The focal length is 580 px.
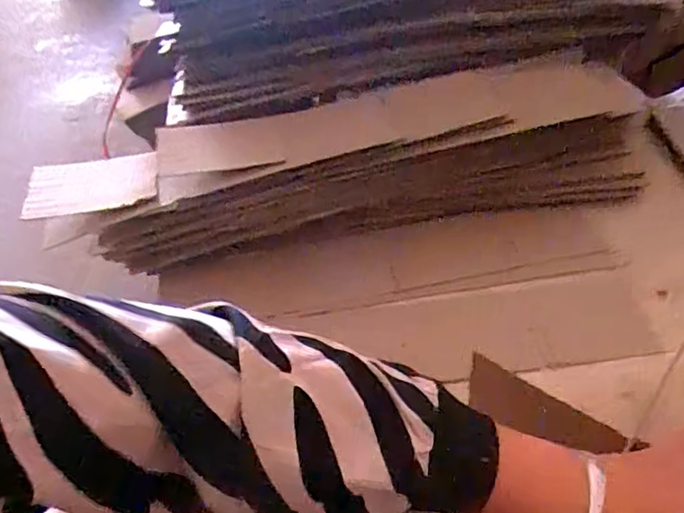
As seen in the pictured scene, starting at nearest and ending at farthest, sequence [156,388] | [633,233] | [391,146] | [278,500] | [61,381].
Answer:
[61,381] < [156,388] < [278,500] < [391,146] < [633,233]

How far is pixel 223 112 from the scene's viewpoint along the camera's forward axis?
27.29 inches

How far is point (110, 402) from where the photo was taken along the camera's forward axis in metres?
0.254

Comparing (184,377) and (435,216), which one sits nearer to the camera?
(184,377)

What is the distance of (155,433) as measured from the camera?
0.883ft

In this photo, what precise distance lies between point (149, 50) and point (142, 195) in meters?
0.662

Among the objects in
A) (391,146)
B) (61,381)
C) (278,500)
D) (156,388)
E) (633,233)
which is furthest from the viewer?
(633,233)

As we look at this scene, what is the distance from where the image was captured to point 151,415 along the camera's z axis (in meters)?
0.265

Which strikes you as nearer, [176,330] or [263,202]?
[176,330]

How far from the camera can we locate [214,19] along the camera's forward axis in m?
0.769

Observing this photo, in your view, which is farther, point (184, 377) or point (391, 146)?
point (391, 146)

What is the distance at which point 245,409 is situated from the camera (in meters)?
0.286

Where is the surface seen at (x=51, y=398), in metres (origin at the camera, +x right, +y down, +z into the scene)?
(-0.116, 0.057, 0.236)

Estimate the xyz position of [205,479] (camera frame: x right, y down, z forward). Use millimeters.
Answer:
(-66, 109, 285)

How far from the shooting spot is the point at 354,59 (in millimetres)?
681

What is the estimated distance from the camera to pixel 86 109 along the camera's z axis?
2152mm

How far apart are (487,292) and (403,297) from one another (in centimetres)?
9.0

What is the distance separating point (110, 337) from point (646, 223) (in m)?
0.639

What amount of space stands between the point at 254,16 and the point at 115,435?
1.997 feet

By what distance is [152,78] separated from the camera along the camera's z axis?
3.768ft

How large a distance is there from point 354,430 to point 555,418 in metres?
0.188

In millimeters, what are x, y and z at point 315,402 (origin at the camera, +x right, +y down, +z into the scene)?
(-13, 74, 294)

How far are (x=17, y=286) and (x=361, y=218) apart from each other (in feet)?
1.422
